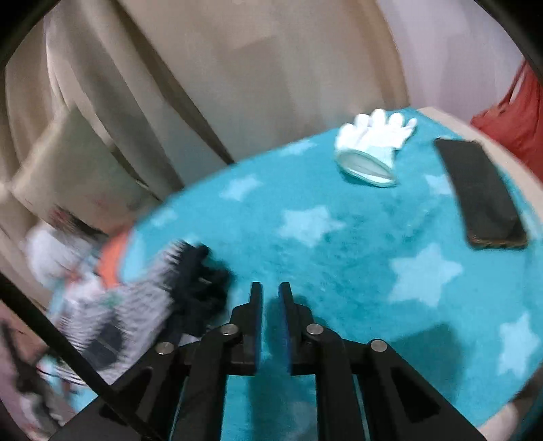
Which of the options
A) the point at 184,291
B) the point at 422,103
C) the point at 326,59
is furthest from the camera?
the point at 422,103

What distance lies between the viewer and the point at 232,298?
16.1 cm

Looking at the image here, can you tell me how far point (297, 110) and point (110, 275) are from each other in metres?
0.422

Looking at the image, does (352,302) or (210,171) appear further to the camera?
(210,171)

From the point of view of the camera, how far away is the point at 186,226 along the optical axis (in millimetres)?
265

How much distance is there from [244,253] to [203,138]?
0.735ft

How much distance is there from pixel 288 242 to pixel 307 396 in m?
0.122

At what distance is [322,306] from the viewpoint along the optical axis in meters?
0.131

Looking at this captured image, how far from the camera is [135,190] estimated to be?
329mm

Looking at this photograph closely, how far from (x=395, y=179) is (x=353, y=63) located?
0.703 feet

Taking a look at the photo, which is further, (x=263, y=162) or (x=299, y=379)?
(x=263, y=162)

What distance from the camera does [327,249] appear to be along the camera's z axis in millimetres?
159

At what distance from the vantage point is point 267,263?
169mm

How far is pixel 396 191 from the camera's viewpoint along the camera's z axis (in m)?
0.166

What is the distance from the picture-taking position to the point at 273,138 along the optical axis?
32.0 centimetres

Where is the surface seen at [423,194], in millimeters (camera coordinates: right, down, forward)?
(142, -35, 150)

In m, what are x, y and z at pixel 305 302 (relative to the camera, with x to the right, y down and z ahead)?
(0.026, 0.048, 0.138)

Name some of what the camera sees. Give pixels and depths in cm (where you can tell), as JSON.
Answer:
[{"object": "white glove", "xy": [373, 146], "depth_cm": 20.7}, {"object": "teal star blanket", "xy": [339, 244], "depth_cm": 15.7}, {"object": "pants", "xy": [146, 295]}, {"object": "black phone", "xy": [482, 193]}]
